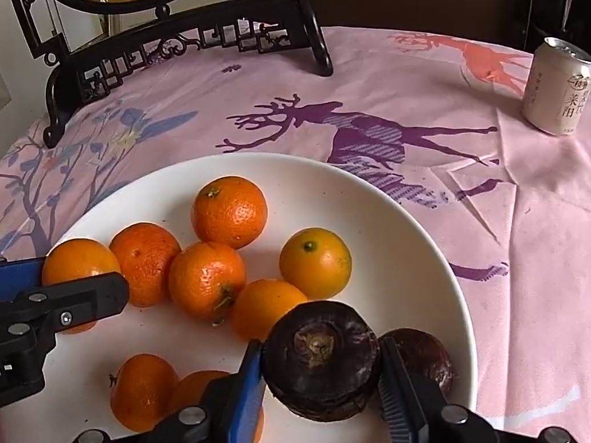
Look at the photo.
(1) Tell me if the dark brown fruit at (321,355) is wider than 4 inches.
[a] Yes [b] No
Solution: [b] No
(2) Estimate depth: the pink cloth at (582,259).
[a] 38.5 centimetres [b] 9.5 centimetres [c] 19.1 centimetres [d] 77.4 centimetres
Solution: [c] 19.1 centimetres
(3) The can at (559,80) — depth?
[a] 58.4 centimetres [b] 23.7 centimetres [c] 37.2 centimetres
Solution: [b] 23.7 centimetres
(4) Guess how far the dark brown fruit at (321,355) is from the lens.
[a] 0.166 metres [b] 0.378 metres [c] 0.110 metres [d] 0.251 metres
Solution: [c] 0.110 metres
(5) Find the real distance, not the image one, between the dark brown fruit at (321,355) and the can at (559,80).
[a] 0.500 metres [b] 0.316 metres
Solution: [b] 0.316 metres
